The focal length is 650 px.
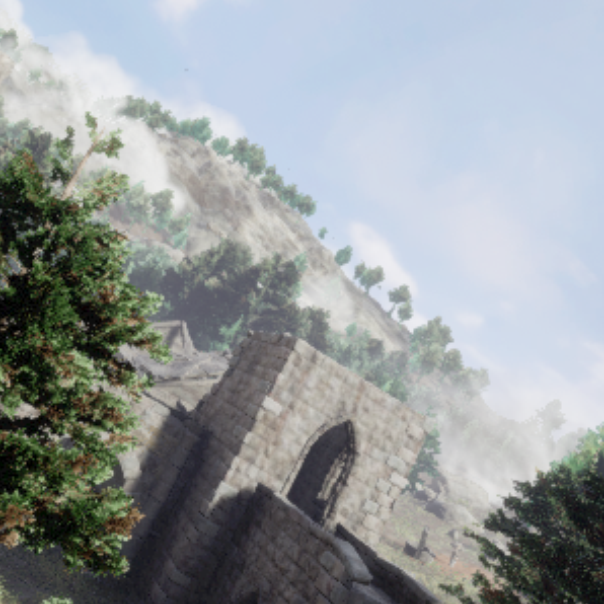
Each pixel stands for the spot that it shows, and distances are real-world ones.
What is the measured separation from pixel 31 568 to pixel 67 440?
13943mm

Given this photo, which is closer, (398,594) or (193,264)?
(398,594)

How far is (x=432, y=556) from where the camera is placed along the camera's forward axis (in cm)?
4659

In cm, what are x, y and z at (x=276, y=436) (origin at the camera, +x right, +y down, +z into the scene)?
(-98, 426, 2126)

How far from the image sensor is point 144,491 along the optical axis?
2204 centimetres

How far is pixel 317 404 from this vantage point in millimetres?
21860

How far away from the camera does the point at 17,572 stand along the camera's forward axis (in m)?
19.3

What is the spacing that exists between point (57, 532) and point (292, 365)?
13908mm

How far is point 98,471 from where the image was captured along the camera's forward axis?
719 centimetres

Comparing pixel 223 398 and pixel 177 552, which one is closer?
pixel 177 552

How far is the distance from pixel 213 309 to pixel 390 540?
23.7 metres

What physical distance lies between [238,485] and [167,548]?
326 cm

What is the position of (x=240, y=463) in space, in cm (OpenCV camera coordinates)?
(-210, 501, 2074)

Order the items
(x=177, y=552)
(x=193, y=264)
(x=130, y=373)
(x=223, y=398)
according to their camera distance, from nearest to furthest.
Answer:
(x=130, y=373)
(x=177, y=552)
(x=223, y=398)
(x=193, y=264)

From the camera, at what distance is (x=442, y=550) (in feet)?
173

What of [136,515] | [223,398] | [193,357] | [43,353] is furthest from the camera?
[193,357]

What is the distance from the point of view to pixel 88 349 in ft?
29.5

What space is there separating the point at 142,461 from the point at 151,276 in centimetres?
4365

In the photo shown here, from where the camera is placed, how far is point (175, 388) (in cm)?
3115

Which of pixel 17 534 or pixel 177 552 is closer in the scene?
pixel 17 534

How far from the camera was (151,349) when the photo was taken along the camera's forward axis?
896 cm

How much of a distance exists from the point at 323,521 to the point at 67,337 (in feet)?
50.0

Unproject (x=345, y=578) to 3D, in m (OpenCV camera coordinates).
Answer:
(0.84, 6.31, 15.80)
